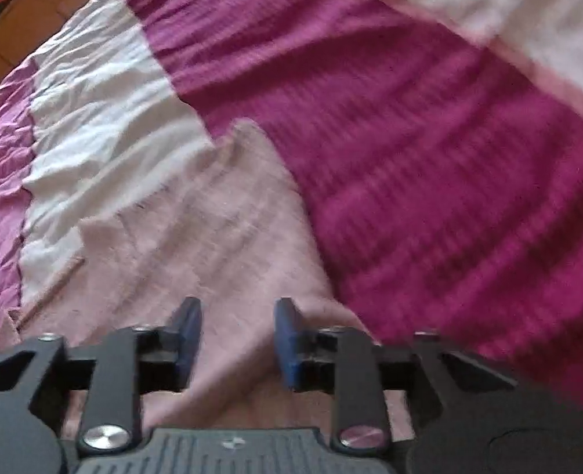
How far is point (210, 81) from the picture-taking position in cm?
38.2

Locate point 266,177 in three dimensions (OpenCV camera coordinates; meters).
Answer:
(-0.016, -0.038, 0.275)

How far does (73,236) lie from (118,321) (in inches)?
7.04

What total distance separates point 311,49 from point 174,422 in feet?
0.91

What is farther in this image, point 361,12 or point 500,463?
point 361,12

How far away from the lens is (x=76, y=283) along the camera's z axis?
0.36 metres

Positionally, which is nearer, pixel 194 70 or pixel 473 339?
pixel 473 339

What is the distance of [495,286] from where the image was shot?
0.557 feet

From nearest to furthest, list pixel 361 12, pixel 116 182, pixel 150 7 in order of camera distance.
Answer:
pixel 361 12 < pixel 116 182 < pixel 150 7

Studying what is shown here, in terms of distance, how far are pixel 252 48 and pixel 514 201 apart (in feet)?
1.03

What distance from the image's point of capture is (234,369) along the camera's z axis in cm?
20.6

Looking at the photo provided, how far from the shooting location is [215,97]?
37.8 cm

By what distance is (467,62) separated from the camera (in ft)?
0.76

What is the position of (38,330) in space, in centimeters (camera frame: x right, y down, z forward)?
(-24.2, 9.6, 36.4)

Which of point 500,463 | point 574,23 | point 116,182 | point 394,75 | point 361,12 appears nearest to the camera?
point 500,463

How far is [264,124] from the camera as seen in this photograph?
1.041 ft

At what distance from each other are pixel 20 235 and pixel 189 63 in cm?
33.2

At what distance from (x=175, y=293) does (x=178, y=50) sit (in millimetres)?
372

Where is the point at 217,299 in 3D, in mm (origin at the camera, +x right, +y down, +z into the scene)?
(-42, 36, 244)

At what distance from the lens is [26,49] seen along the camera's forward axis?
1832 millimetres

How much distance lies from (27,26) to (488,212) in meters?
2.42

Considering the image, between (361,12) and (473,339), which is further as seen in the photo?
(361,12)

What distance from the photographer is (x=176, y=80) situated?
46.2 cm
